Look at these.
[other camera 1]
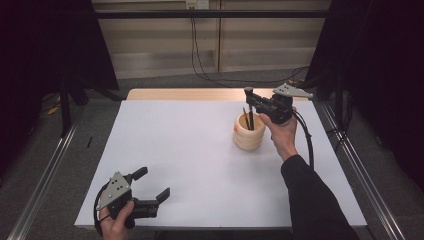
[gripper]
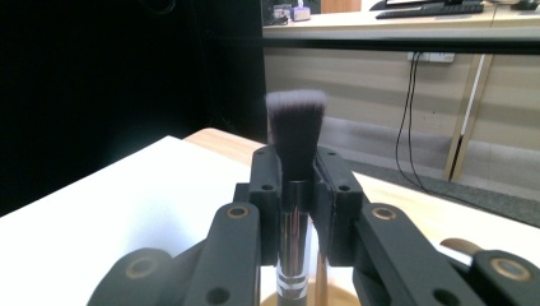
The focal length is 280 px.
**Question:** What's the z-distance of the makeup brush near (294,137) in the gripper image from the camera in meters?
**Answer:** 0.082 m

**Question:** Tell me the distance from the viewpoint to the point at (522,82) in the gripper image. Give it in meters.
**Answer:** 1.045 m

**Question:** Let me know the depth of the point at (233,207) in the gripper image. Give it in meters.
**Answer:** 0.072 m

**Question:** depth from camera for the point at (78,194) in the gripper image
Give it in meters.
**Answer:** 0.440 m

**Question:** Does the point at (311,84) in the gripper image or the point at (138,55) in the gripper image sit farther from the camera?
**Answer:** the point at (311,84) in the gripper image

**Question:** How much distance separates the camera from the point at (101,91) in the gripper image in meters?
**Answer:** 1.139 m

